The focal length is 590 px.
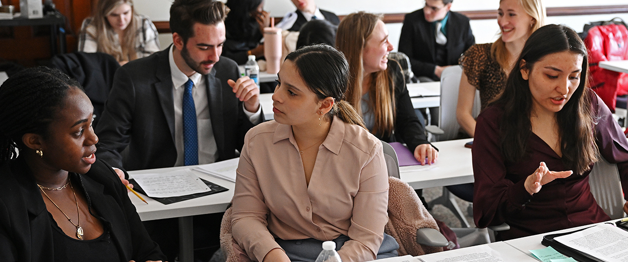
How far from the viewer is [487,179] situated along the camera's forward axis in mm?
1972

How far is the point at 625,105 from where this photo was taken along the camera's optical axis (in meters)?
4.27

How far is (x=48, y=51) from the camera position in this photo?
5162 mm

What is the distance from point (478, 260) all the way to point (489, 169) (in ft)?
1.66

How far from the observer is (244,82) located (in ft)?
8.06

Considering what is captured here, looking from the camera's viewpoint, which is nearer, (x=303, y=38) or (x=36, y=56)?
(x=303, y=38)

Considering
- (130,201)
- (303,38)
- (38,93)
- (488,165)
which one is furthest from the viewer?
(303,38)

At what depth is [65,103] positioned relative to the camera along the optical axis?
4.61ft

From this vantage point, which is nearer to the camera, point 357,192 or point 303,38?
point 357,192

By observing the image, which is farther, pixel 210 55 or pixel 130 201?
pixel 210 55

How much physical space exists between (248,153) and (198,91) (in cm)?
85

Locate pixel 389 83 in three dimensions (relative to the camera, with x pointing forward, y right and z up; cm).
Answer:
(266, 34, 21)

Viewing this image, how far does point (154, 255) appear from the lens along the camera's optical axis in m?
1.65

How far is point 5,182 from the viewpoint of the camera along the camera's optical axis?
136cm

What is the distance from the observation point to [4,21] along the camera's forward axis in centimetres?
448

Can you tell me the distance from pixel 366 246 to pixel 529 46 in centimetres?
90

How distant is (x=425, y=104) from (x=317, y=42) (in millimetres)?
829

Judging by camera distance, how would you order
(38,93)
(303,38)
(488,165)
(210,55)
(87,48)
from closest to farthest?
(38,93)
(488,165)
(210,55)
(303,38)
(87,48)

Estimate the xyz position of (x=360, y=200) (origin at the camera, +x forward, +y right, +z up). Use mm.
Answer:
(1747, 138, -206)

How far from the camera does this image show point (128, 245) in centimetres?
160

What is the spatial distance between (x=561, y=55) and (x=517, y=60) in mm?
148

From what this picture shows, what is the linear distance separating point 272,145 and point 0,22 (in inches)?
142

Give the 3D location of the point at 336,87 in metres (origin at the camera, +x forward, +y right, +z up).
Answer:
(1.76, 0.07, 0.13)
